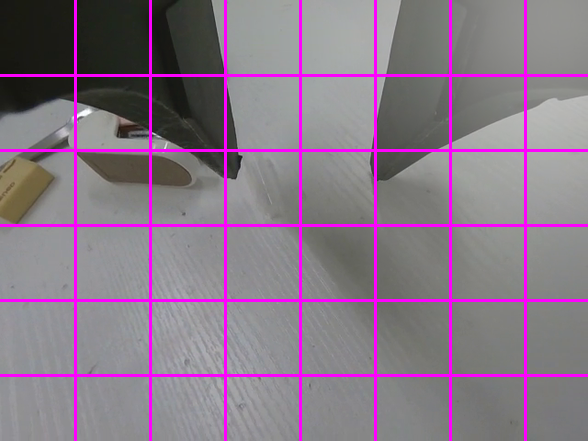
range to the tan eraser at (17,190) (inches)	7.2
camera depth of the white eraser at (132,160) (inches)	6.3
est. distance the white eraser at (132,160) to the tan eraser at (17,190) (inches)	2.9
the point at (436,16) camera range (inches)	3.2
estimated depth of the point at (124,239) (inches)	6.5
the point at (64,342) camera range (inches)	5.7
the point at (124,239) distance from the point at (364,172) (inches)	4.4
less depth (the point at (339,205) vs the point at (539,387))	point at (539,387)
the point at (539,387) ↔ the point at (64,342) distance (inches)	6.7
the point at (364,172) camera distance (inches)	6.1
